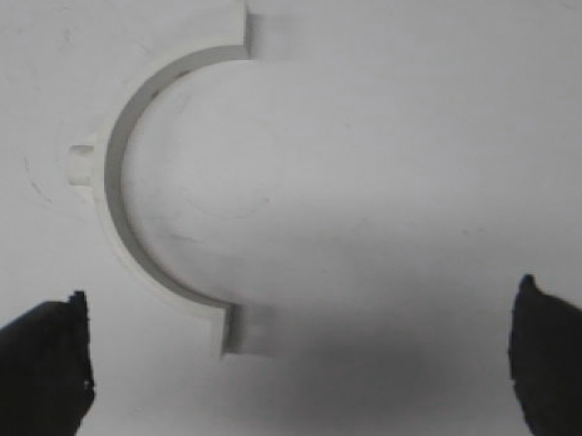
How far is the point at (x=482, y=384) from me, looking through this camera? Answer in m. Around 0.268 m.
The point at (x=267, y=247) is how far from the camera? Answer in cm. I'd estimate 27.5 cm.
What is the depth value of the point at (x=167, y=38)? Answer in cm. Around 28.4 cm.
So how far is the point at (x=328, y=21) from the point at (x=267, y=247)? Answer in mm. The distance is about 107 mm.
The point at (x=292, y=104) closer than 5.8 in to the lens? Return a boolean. False
